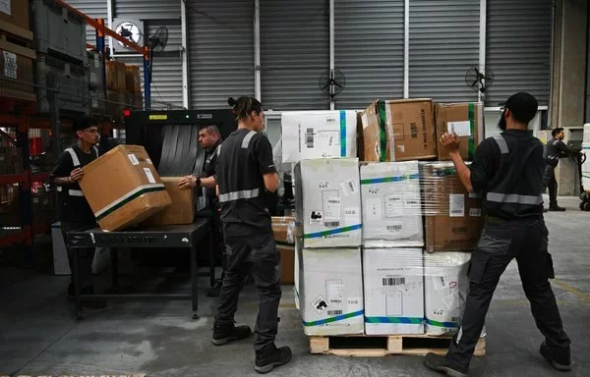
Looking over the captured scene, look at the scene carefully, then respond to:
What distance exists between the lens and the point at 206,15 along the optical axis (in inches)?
482

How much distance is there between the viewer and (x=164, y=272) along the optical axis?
5.64m

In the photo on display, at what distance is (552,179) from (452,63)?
437 centimetres

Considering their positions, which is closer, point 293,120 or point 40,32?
point 293,120

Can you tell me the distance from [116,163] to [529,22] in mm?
11970

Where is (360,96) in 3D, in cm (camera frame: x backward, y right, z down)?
(-1239, 175, -247)

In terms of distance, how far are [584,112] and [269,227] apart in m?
11.9

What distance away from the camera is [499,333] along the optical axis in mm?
3684

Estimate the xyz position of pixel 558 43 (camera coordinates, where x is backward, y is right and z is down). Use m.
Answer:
(-11.94, 6.80, -3.75)

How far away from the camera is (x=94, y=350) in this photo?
344cm

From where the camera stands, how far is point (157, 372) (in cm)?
310

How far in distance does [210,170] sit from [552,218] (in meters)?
7.38

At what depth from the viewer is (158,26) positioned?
40.1ft

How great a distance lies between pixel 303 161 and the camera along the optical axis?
3.20 m

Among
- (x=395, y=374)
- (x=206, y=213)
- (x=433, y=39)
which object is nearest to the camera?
(x=395, y=374)

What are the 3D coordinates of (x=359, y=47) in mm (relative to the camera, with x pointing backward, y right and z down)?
(-12219, 1704, -3734)

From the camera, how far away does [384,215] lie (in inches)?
125

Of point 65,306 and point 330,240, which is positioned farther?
point 65,306

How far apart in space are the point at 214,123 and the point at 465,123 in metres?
2.68

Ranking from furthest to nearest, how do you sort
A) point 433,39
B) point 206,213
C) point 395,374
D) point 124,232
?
point 433,39 → point 206,213 → point 124,232 → point 395,374

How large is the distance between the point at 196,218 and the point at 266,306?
1.70m

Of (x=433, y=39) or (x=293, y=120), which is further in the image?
(x=433, y=39)

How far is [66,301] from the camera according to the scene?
4.58 m
